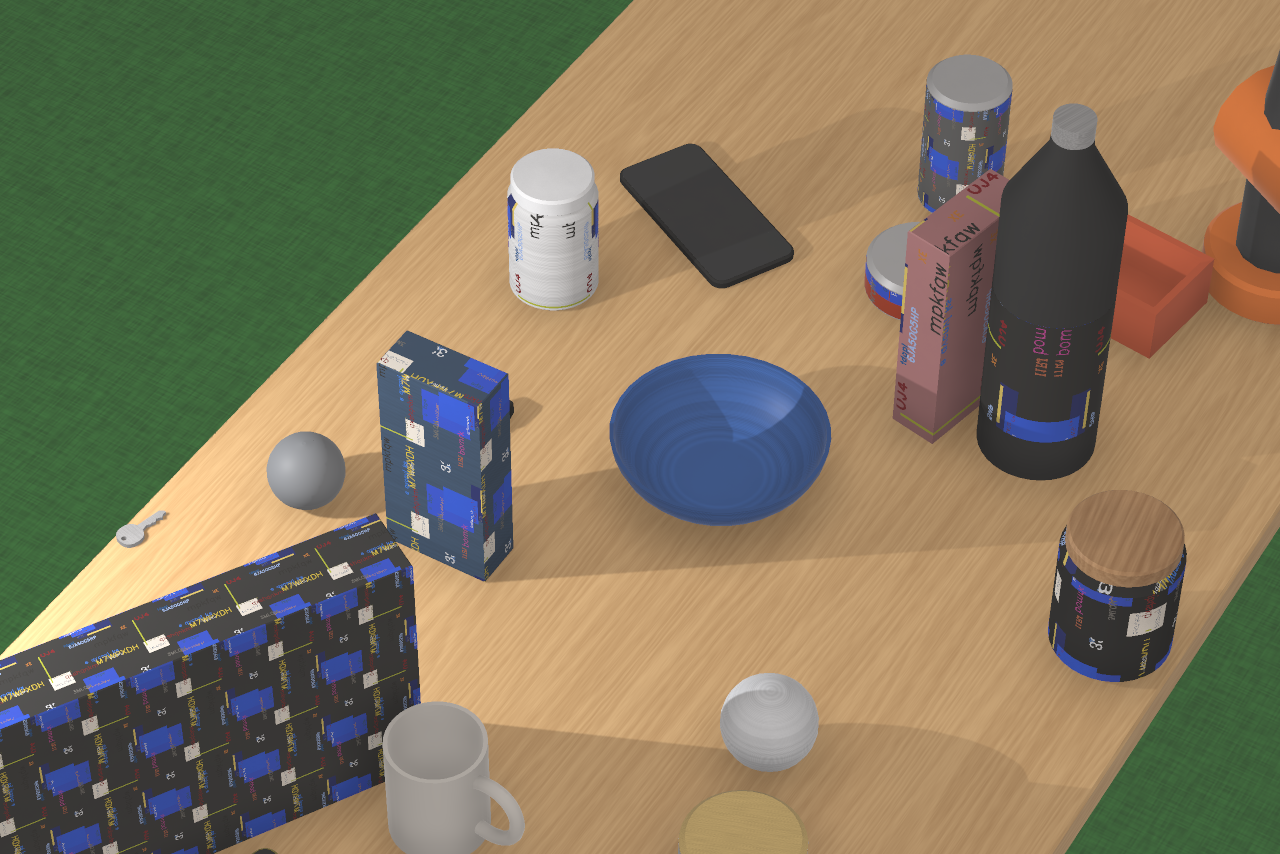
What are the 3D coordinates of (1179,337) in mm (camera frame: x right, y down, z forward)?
(410, -68, 2721)

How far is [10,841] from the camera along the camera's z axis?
2257 millimetres

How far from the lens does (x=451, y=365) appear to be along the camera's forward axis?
96.13 inches

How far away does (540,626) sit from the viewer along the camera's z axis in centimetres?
251.3

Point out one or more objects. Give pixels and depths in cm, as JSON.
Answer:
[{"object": "jar", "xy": [553, 229], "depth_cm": 266.9}, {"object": "key", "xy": [136, 532], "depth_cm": 256.8}]

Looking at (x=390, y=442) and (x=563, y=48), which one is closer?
(x=390, y=442)

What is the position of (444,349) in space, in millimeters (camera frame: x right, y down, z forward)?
(-134, -53, 2452)

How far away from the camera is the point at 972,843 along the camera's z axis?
2382mm

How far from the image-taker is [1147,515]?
2.44m

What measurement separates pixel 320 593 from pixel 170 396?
1.55 metres

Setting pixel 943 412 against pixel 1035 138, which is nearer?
pixel 943 412

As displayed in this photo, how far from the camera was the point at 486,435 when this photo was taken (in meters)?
2.44

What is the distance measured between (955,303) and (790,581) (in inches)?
9.07

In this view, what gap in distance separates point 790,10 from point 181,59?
1.35 m

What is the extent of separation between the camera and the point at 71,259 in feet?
12.88

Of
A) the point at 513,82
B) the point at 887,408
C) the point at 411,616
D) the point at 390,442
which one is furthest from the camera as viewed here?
the point at 513,82

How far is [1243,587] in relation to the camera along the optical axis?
11.811 ft

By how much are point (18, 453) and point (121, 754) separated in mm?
1508
